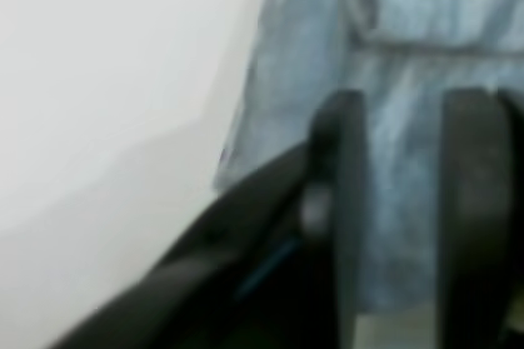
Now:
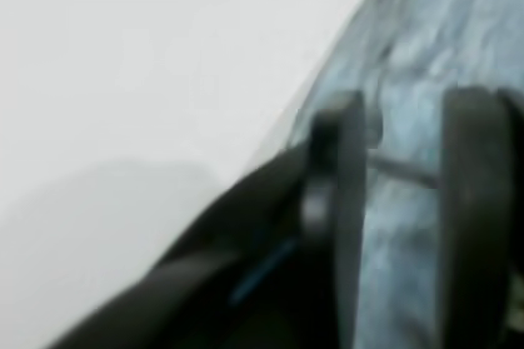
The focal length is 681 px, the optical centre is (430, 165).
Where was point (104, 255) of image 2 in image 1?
[141, 5]
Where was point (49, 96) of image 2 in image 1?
out of view
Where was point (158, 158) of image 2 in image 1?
out of view
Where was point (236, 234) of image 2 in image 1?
on the gripper
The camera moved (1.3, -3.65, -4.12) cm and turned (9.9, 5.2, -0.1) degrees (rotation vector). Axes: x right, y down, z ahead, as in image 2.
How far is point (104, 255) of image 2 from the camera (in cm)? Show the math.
In image 1: (141, 5)
Lens distortion: small
Corrected for the turn = (141, 5) rotated by (-9.9, -5.2, 0.1) degrees = (74, 121)
Shift in y = 121 - 255 = -134 px
Pixels from centre = 121 - 165 = -44 px
Depth = (focal length * move down - pixels from centre * move ahead) / shift = (681 * (-3.65) - (-44) * (-4.12)) / (-134) = (-2485.65 - 181.28) / (-134) = -2666.93 / (-134) = 19.9 cm
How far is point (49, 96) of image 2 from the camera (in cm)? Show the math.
In image 1: out of view, so can't triangulate
Estimated depth: about 19.4 cm
